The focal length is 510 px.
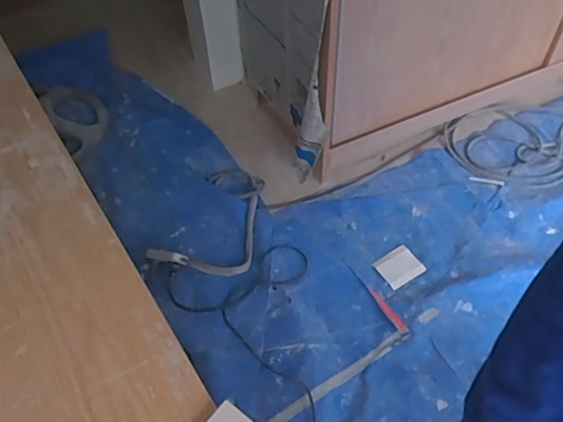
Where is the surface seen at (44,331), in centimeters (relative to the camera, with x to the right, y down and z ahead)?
(-28.3, 14.4, 60.6)

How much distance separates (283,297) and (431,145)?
2.636 feet

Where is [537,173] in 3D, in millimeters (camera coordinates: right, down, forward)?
(831, -121, 1640)

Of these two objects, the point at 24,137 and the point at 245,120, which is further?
the point at 245,120

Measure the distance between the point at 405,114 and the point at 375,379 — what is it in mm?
877

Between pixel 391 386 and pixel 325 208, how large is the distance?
22.32 inches

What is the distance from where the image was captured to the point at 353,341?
1.251 meters

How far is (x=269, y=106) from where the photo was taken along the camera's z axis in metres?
1.836

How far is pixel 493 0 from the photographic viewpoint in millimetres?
1591

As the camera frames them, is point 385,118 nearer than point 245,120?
Yes

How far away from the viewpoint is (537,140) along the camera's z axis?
176.3cm

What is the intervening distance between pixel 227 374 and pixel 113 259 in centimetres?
61.9

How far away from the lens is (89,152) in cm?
171.9

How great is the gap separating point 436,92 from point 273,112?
56.3 centimetres

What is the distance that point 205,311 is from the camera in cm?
132.6

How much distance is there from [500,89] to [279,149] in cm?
83.8

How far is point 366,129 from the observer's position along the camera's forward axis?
1607 mm

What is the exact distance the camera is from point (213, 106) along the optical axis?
6.123 feet

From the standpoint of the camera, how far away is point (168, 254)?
1.358 m

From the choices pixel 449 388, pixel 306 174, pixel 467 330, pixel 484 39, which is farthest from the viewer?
pixel 484 39

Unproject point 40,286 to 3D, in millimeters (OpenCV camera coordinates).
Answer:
(-305, 96, 643)

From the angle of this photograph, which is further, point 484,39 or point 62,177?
point 484,39

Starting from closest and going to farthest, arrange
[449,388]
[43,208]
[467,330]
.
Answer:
1. [43,208]
2. [449,388]
3. [467,330]
